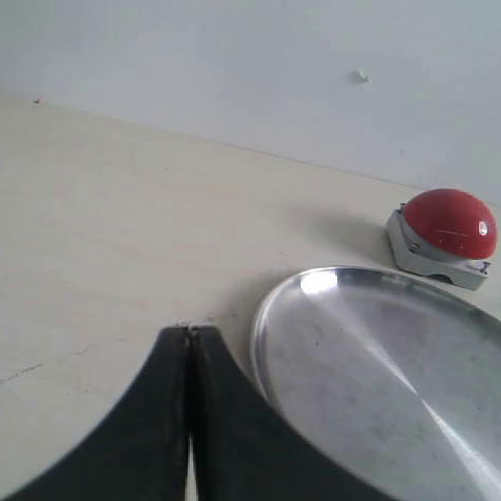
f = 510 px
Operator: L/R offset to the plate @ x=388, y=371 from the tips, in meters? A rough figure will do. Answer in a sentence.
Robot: Measured left/right from the fingertips, the plate @ x=388, y=371 sits 0.15 meters right.
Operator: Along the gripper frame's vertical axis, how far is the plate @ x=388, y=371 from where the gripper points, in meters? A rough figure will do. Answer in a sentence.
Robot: The TCP, moving up or down in the end effector's frame to center on the plate @ x=388, y=371, needs to go 0.17 meters down.
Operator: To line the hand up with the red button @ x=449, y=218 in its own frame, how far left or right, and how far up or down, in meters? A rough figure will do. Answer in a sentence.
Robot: To center the red button @ x=449, y=218 on the tool axis, the gripper moves 0.25 meters right and 0.09 meters down.
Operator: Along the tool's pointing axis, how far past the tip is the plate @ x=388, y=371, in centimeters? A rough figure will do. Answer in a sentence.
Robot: Only counting the approach direction, the plate @ x=388, y=371 is forward of the fingertip plane by 23 centimeters.
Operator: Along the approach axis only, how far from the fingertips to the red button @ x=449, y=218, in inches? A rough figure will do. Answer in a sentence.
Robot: To be level with the red button @ x=449, y=218, the gripper must still advance 14 inches.
